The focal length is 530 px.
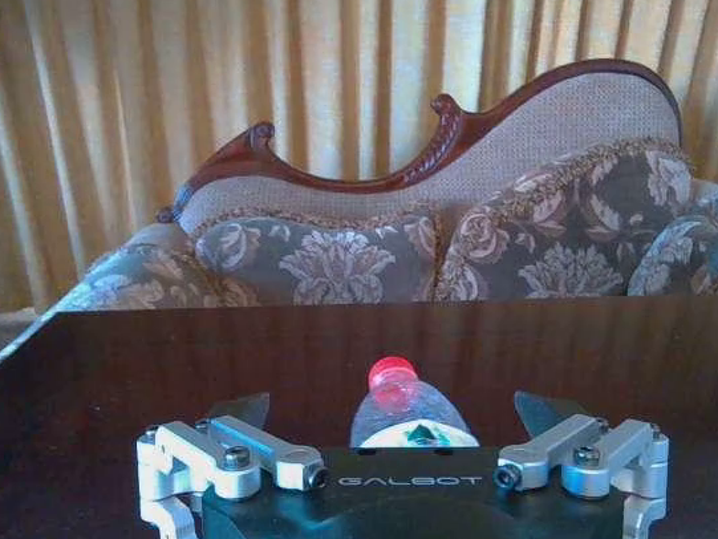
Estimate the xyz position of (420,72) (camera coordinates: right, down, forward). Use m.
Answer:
(0.243, -0.782, 2.082)

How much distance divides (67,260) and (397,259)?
1.523m

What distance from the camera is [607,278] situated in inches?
57.95

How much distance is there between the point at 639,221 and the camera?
1461mm

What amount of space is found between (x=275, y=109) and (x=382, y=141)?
451 mm

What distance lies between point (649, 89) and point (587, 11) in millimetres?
662

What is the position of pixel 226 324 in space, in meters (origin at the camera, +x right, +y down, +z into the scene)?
(-0.128, 0.053, 0.504)

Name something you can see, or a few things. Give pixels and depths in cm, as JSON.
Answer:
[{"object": "bottle", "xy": [401, 406], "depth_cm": 29.5}]

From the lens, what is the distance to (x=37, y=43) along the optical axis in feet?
6.385

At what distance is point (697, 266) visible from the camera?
119.3 cm

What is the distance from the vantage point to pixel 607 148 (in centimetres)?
146.1

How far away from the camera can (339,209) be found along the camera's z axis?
5.275ft

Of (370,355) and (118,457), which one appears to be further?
(370,355)

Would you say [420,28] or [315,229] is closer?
[315,229]

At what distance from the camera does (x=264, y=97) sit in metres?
2.074

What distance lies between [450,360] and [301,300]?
3.385ft

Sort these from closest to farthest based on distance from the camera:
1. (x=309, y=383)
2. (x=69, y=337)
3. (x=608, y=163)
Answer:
(x=309, y=383), (x=69, y=337), (x=608, y=163)

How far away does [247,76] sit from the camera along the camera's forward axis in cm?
203.8
